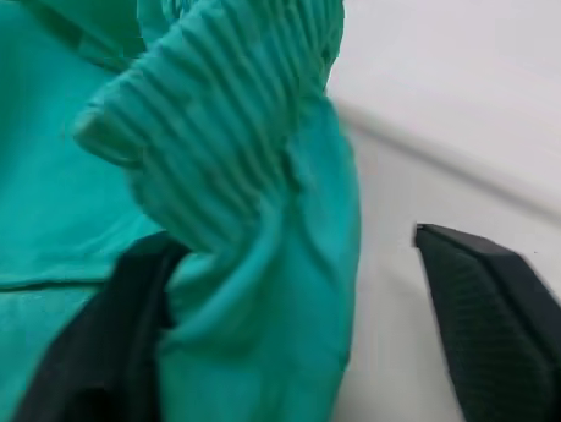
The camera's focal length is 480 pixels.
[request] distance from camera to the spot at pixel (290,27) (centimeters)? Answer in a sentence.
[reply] The depth of the spot at pixel (290,27) is 7.4 centimeters.
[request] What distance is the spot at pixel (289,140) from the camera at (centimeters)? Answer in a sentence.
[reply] The spot at pixel (289,140) appears at a camera distance of 7.8 centimeters.
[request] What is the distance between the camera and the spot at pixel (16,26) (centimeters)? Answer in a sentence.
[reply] The depth of the spot at pixel (16,26) is 13.5 centimeters.
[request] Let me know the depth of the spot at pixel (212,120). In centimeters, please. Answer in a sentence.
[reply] From the lens, the spot at pixel (212,120) is about 6.3 centimeters away.
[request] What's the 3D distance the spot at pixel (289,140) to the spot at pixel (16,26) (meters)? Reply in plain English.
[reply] Straight-line distance, the spot at pixel (289,140) to the spot at pixel (16,26): 0.106 meters.
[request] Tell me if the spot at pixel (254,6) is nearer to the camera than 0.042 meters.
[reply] No
